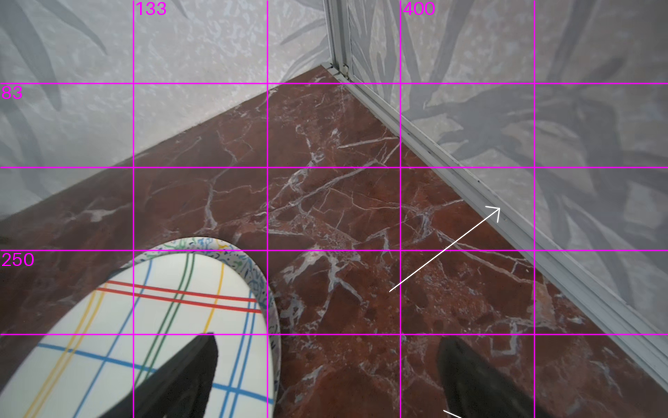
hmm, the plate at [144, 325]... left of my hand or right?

left

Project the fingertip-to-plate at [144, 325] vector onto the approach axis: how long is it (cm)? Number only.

9.7

